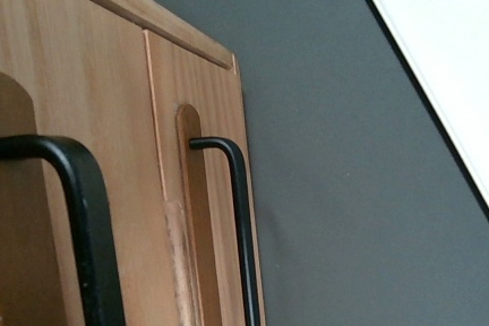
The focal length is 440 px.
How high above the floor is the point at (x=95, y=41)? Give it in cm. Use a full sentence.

Measured up from the floor, the point at (x=95, y=41) is at 21.8 centimetres.

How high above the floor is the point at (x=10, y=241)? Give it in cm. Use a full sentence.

Measured up from the floor, the point at (x=10, y=241) is at 28.8 centimetres.

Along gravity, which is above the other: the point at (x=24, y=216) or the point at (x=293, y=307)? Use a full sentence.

The one that's higher is the point at (x=24, y=216).

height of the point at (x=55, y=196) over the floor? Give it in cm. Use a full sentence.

Measured up from the floor, the point at (x=55, y=196) is at 26.4 centimetres.

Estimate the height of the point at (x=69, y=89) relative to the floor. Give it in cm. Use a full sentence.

Measured up from the floor, the point at (x=69, y=89) is at 24.2 centimetres.

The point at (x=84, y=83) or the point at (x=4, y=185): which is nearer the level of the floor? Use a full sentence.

The one that's lower is the point at (x=84, y=83).

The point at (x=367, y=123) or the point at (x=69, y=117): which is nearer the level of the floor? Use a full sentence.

Of the point at (x=367, y=123) and the point at (x=69, y=117), the point at (x=367, y=123) is lower.

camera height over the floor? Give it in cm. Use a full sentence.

The camera is 39.6 centimetres above the floor.

